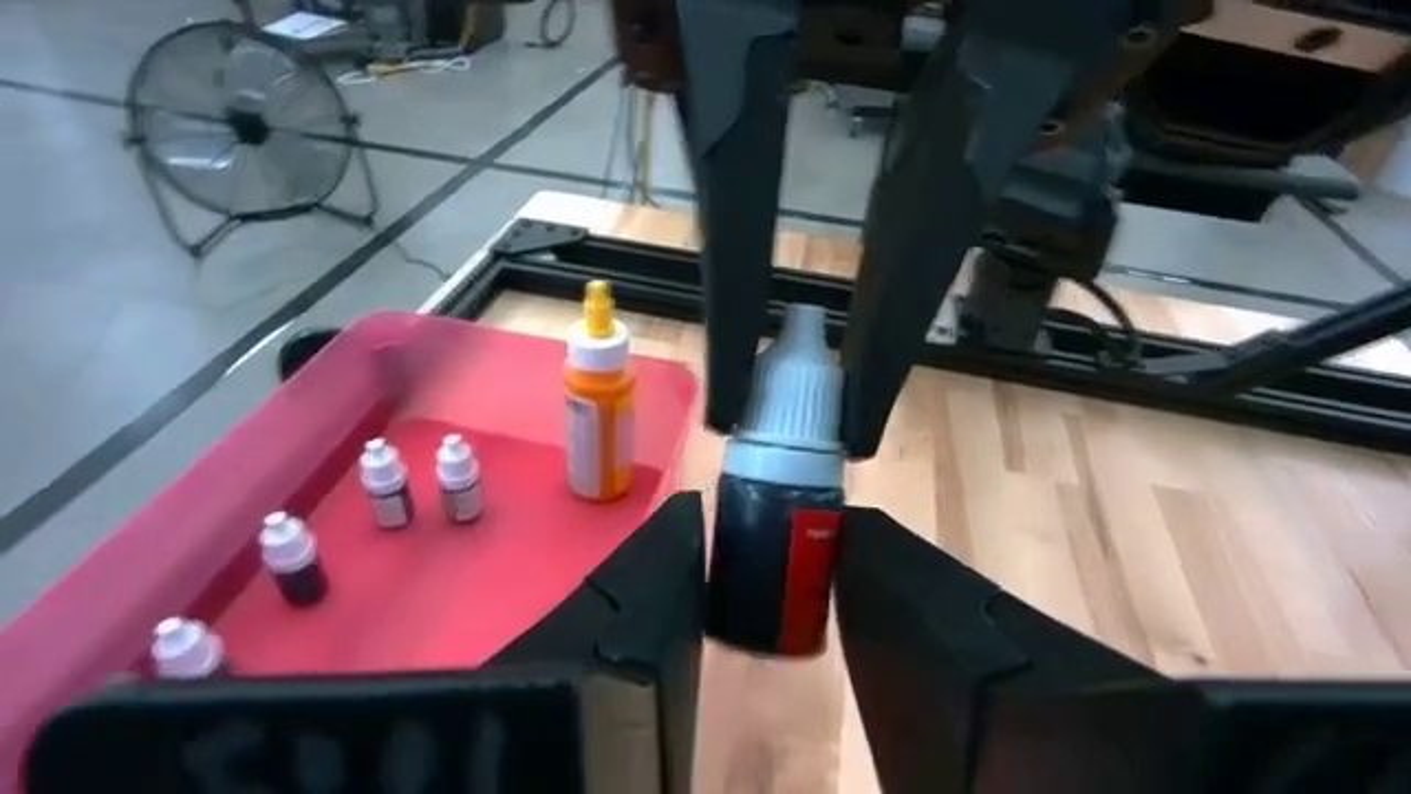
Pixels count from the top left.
closer one (the pink tray @ (477,561), the grey-capped bottle @ (777,490)) ... The grey-capped bottle
the grey-capped bottle @ (777,490) width estimate ... 0.017 m
approx. length of the grey-capped bottle @ (777,490) ... 0.050 m
